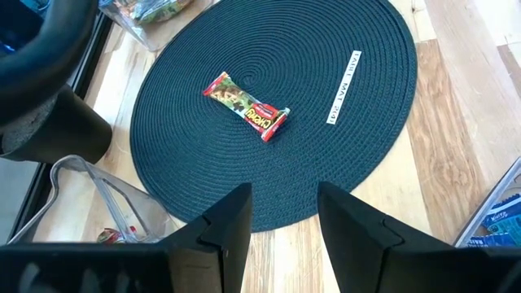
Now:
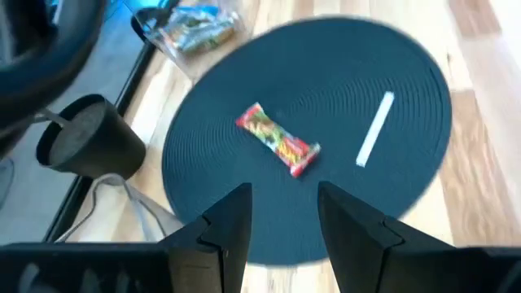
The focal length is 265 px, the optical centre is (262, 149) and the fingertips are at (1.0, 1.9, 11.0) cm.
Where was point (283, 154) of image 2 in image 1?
[253, 120]
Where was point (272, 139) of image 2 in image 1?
[241, 106]
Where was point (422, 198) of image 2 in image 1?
[392, 151]
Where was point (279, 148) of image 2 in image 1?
[248, 114]
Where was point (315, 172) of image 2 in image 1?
[286, 135]
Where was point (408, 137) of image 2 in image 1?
[376, 92]
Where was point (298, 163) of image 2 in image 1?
[268, 127]
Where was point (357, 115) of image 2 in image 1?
[325, 75]
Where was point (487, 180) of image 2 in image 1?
[451, 128]
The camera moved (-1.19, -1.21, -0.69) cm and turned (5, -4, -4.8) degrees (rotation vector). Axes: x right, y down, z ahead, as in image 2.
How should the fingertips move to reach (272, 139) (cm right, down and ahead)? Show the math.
Same point in image 1: (241, 106)
Lens distortion: small
Corrected for the turn = (241, 106) rotated by (-5, 4, 4.8) degrees = (262, 129)
Parallax in x = 262 − 272 = -10 px
Pixels from centre = 262 − 262 = 0 px
Depth = (focal length × move right − pixels from centre × move ahead) / parallax = (265 × (-1.19) − 0 × (-0.69)) / (-10) = (-315.35 − 0) / (-10) = -315.35 / (-10) = 31.5 cm
Right of the camera = (x − centre x) × depth / focal length = (272 − 262) × 31.5 / 265 = 1.2 cm
Down from the camera = (y − centre y) × depth / focal length = (139 − 149) × 31.5 / 265 = -1.2 cm
Offset = (right, down, depth) − fingertips = (1.2, -1.2, 31.5) − (1.0, 1.9, 11.0) = (0.2, -3.1, 20.5) cm
Between the fingers? no
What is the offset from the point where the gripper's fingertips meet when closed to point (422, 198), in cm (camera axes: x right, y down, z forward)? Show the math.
Same point in image 1: (392, 151)
Lens distortion: small, but there's too little parallax to triangulate reliably
Depth by eye ≈ 24.3 cm
Right of the camera ≈ 14.8 cm
Down from the camera ≈ 4.6 cm
Offset = (right, down, depth) − fingertips = (14.8, 4.6, 24.3) − (1.0, 1.9, 11.0) = (13.8, 2.7, 13.3) cm
Between the fingers? no
